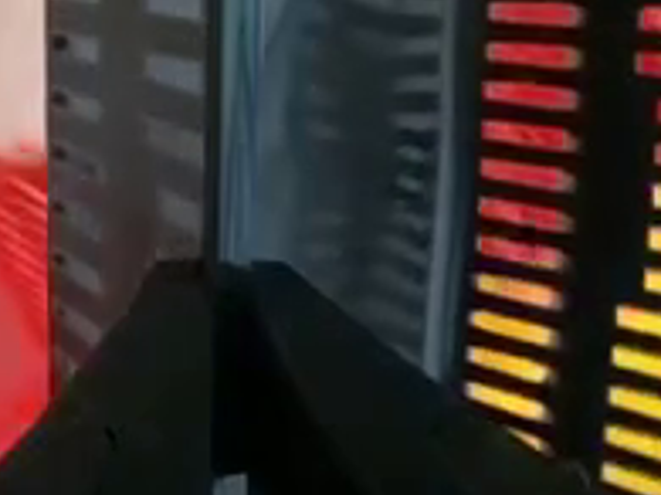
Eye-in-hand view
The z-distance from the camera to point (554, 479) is 71 mm.
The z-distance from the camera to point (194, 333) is 88 mm.
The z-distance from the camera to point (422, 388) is 82 mm.
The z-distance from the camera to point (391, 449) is 72 mm.
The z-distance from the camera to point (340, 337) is 90 mm.
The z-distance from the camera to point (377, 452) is 72 mm.
